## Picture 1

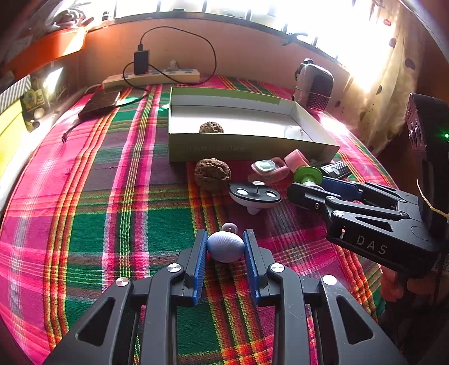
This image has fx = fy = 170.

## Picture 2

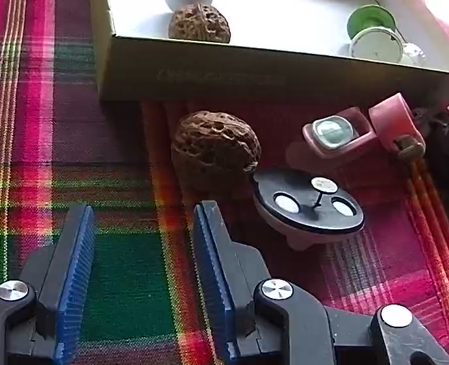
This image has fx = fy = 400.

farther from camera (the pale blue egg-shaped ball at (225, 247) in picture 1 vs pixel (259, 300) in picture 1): pale blue egg-shaped ball at (225, 247) in picture 1
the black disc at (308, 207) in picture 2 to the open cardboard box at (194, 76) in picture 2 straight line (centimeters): 7
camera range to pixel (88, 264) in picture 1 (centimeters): 9
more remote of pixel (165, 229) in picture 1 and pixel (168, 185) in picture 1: pixel (168, 185) in picture 1
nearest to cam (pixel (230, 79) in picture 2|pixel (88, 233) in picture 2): pixel (88, 233) in picture 2
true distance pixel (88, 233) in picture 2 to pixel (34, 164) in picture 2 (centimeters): 4
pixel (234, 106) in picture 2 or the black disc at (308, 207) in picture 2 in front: black disc at (308, 207) in picture 2
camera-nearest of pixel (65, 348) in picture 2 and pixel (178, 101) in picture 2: pixel (65, 348) in picture 2
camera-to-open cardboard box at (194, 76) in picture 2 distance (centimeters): 15
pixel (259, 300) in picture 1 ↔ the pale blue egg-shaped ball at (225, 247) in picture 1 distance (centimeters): 5
